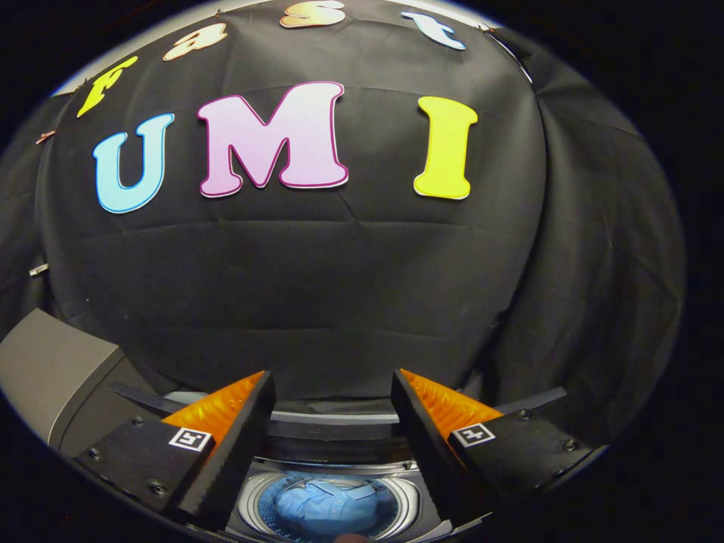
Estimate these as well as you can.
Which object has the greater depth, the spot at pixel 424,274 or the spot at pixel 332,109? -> spot at pixel 424,274
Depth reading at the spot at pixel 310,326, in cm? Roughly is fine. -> 65
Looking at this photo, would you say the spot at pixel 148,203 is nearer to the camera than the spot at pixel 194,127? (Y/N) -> N
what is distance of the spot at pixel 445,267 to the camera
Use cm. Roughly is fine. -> 63
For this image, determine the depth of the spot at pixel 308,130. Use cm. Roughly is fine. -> 45
